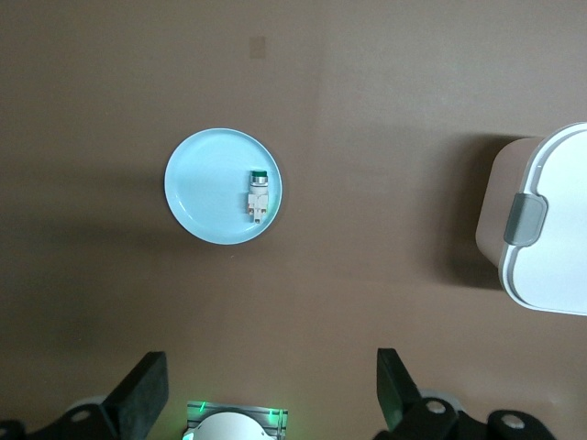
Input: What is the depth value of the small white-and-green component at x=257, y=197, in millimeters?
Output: That's 544 mm.
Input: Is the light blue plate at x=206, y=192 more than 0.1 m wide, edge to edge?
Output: Yes
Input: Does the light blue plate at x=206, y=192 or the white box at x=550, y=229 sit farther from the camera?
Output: The light blue plate lies farther out.
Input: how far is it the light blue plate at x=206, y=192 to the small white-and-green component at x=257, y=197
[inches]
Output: Just about 3.6 in.
